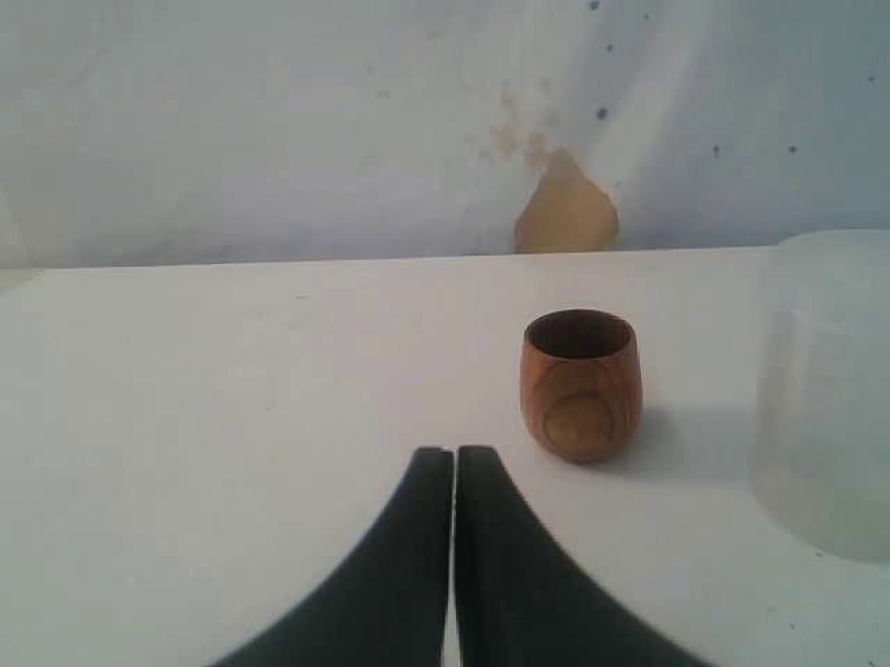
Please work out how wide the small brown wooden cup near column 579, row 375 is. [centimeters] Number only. 7.1
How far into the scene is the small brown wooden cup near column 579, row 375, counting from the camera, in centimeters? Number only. 38.7
